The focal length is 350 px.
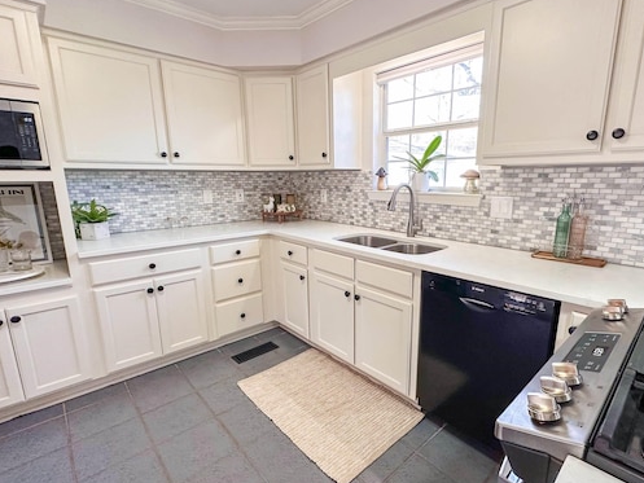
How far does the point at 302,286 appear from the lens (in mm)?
2552

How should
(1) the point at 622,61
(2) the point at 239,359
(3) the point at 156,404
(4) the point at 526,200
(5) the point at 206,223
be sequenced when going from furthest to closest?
1. (5) the point at 206,223
2. (2) the point at 239,359
3. (3) the point at 156,404
4. (4) the point at 526,200
5. (1) the point at 622,61

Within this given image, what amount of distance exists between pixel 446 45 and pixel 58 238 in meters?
2.79

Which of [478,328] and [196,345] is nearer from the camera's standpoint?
[478,328]

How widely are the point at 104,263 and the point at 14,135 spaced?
29.9 inches

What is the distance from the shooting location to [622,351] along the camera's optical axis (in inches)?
29.5

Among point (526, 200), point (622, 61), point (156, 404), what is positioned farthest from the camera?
point (156, 404)

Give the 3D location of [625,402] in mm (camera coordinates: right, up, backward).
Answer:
(561, -297, -581)

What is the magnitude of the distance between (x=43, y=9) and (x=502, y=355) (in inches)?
111

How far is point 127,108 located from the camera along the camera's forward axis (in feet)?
8.13

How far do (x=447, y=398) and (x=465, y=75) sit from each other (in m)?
1.92

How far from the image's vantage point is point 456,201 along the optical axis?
212 centimetres

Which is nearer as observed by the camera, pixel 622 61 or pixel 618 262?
pixel 622 61

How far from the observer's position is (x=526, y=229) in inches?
70.8

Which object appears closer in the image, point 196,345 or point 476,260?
point 476,260

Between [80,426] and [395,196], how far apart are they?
7.36ft

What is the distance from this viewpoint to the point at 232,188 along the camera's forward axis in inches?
128

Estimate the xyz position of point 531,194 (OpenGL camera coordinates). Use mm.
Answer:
(1135, 249, -1768)

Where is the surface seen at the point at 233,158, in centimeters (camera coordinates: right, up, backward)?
(-71, 68, -296)

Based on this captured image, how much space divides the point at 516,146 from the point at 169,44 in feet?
7.85

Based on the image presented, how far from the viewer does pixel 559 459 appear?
1.74ft

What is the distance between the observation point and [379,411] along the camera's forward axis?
192 cm

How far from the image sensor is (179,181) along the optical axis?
2969 millimetres
